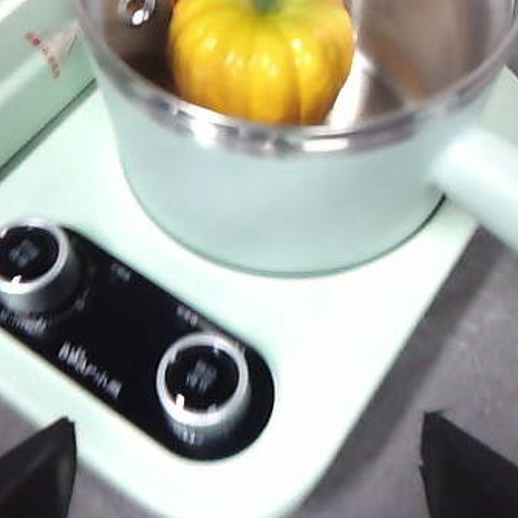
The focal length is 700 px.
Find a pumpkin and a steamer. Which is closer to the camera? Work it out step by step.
Pumpkin: pixel (260, 40), depth ≈ 27.9 cm
Steamer: pixel (280, 198), depth ≈ 23.6 cm
Compare the depths: 23.6 < 27.9
Answer: steamer
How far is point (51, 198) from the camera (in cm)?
30.4
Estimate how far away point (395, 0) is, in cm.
29.4
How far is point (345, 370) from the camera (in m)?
0.266
